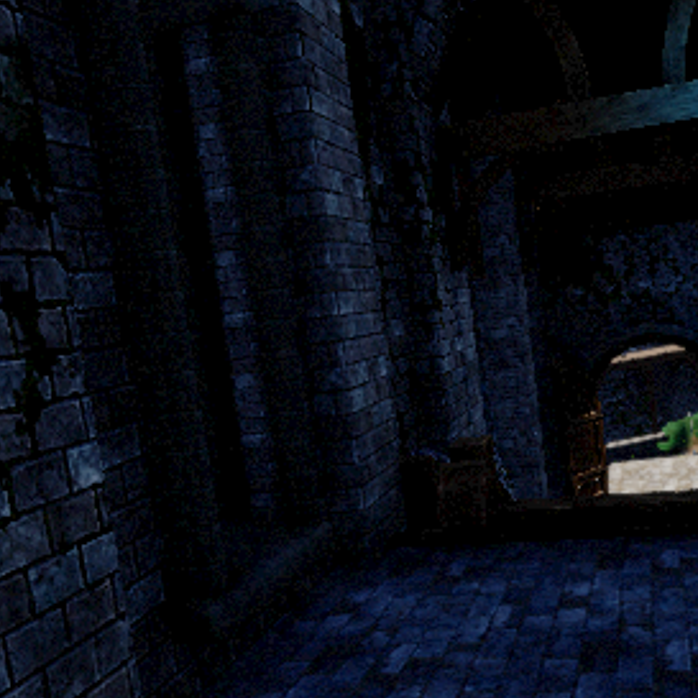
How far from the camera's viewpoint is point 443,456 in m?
8.84

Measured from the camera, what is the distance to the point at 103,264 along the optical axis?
4135 mm

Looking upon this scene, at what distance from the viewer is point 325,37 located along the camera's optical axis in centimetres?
659

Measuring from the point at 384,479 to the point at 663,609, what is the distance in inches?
107

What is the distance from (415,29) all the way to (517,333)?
282 inches

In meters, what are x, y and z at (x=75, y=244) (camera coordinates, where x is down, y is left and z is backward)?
(-0.46, 1.22, -3.97)

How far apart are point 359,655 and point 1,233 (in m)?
2.88

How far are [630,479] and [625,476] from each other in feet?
1.19

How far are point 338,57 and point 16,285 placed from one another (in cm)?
436

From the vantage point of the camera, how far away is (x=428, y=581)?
562 centimetres

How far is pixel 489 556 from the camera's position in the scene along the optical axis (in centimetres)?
597

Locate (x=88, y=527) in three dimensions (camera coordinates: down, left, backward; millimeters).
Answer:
(723, 1010, -3349)

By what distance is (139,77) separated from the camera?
4.14 m

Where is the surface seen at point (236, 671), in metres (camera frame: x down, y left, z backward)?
(1.84, 0.61, -4.63)

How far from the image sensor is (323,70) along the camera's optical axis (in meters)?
6.45

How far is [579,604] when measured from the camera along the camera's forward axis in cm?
476

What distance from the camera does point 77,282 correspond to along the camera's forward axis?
12.9ft
